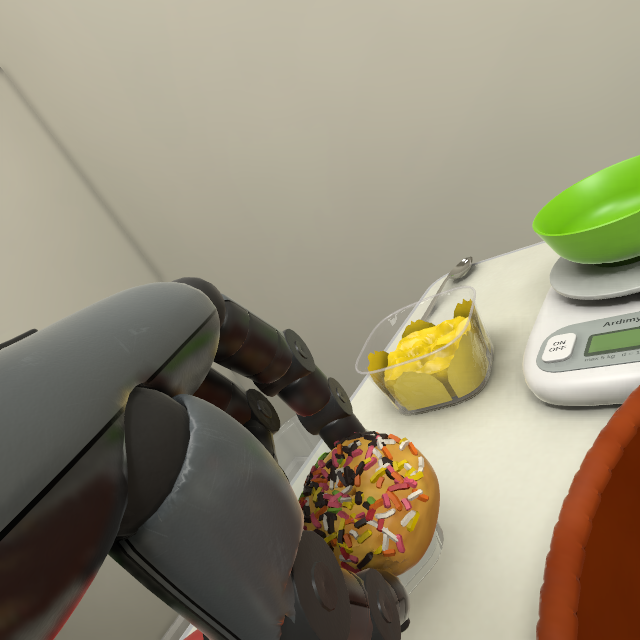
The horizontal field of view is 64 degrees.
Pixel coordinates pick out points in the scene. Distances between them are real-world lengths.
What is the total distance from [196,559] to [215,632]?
0.019 meters

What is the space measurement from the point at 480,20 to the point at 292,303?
0.775 meters

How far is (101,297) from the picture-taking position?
1464mm

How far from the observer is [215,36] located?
100.1 centimetres

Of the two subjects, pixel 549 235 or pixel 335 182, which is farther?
pixel 335 182

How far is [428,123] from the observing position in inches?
34.74

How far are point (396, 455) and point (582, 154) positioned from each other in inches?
30.92

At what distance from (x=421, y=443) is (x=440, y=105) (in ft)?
2.166

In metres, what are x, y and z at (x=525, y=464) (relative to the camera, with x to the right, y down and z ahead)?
(0.124, 0.088, 0.311)

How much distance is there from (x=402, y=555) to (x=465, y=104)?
0.828 m

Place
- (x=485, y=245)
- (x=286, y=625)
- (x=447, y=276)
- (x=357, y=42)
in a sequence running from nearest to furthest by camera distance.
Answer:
(x=286, y=625) → (x=447, y=276) → (x=357, y=42) → (x=485, y=245)

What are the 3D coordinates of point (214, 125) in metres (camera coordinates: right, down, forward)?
(-0.233, -0.429, 1.132)

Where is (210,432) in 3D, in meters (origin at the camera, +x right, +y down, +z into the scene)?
(-0.019, 0.019, 0.087)

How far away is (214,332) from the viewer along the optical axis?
0.120 meters

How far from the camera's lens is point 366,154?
0.979 metres

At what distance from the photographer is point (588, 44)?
704 millimetres

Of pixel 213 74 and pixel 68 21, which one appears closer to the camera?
pixel 213 74

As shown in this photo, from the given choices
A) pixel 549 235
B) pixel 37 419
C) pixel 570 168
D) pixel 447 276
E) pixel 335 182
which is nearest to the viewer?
pixel 37 419

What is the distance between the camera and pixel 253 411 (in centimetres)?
16.8

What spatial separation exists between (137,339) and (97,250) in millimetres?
1532

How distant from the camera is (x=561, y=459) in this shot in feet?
0.981

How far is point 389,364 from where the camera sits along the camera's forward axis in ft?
1.494

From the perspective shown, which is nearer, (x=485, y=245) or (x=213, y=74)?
(x=485, y=245)
